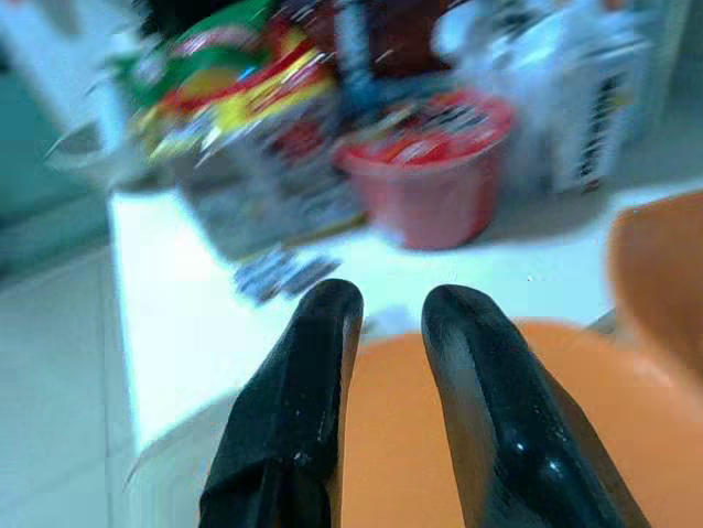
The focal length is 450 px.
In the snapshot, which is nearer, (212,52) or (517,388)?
(517,388)

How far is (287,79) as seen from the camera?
0.334 metres

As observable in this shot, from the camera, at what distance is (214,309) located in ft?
1.165

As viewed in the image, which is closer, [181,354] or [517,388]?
[517,388]

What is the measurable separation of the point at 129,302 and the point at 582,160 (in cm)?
38.8

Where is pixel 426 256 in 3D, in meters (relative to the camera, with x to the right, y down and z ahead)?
(0.059, -0.006, 0.351)

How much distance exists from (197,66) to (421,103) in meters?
0.186

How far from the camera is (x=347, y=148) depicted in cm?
33.0

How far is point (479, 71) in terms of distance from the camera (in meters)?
0.315

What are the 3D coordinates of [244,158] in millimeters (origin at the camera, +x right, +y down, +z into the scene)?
(-80, -79, 333)

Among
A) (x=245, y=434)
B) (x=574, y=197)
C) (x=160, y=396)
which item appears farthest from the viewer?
(x=574, y=197)

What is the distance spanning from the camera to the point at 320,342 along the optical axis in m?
0.071

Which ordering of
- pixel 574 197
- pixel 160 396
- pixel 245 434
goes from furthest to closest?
pixel 574 197, pixel 160 396, pixel 245 434

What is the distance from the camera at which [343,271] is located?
358mm

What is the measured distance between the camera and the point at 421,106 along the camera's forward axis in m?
0.357

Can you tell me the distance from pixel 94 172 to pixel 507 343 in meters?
0.548

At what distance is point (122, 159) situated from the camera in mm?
482

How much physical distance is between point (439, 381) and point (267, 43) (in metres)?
0.347

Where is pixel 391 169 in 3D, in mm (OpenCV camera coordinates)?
(27, -64, 304)

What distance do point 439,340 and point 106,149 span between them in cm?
49.3

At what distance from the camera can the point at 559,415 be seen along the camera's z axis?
60mm

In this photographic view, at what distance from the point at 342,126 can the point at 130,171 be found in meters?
0.284

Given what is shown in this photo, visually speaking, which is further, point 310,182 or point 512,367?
point 310,182
